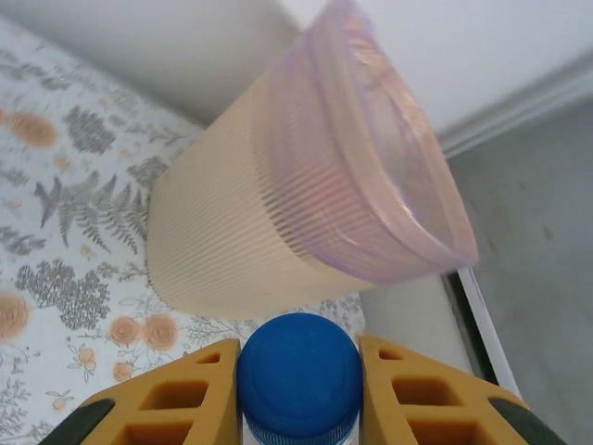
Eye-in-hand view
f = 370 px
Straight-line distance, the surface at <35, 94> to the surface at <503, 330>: 82.2 cm.
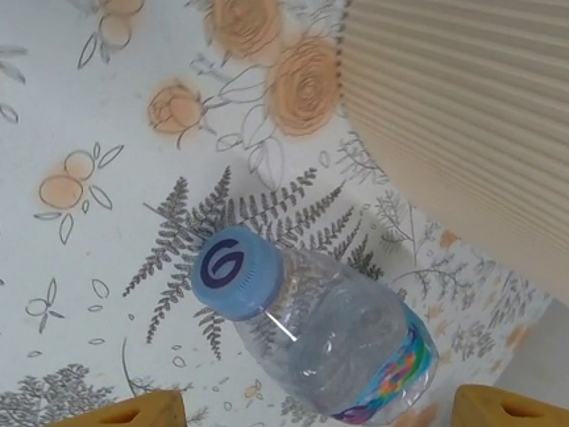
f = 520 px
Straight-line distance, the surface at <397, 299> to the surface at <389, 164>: 6.4 cm.
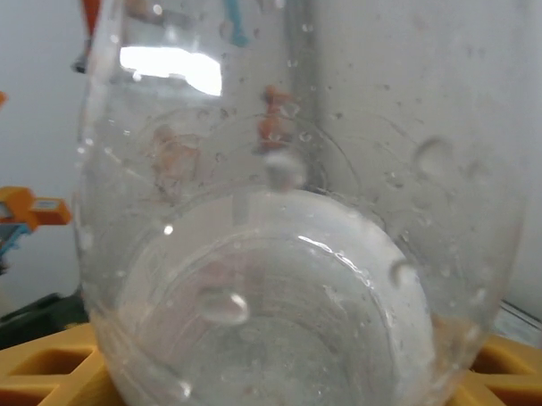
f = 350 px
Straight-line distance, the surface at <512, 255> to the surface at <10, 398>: 75.4 cm.
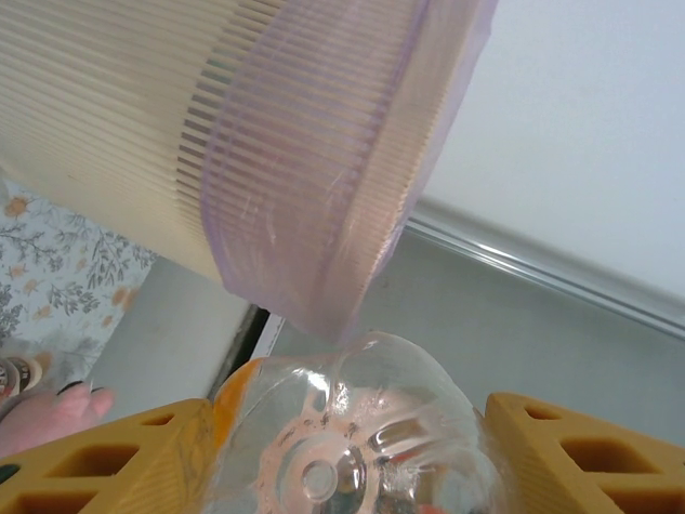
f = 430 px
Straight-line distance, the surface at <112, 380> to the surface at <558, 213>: 81.0 cm.
